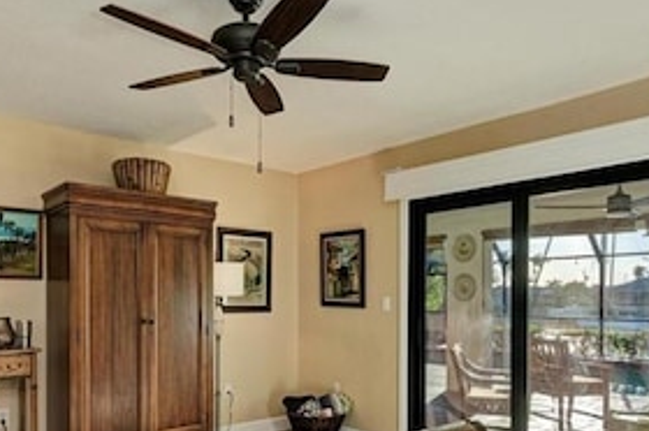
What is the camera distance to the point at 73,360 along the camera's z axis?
349 cm

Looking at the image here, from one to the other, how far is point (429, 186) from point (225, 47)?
2360mm

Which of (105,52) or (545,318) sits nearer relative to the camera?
(105,52)

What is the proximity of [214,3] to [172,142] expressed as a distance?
217 centimetres

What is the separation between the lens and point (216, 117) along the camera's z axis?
4.06m

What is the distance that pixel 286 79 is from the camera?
347cm

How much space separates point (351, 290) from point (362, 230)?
1.72ft

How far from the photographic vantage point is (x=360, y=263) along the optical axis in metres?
4.99

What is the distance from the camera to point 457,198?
4368 millimetres

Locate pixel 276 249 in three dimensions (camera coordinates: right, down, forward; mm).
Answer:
(-453, 345, 5445)

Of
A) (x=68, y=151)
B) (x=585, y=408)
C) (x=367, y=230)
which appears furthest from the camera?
(x=367, y=230)

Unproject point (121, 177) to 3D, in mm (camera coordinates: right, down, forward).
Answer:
(-1398, -234, 4057)

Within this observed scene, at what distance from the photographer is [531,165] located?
3.83 meters

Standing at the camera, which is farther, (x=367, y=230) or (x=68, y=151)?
(x=367, y=230)

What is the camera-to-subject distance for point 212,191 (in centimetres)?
502

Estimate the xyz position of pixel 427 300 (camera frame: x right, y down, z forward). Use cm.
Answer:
(78, 68, 454)

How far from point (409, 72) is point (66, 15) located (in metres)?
1.73

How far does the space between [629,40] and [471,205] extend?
156 centimetres

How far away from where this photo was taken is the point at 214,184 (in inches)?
199

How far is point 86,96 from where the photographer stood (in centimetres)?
359

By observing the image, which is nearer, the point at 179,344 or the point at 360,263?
the point at 179,344

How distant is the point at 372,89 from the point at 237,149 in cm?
164

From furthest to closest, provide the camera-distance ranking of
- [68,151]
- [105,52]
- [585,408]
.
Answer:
[68,151] > [585,408] > [105,52]
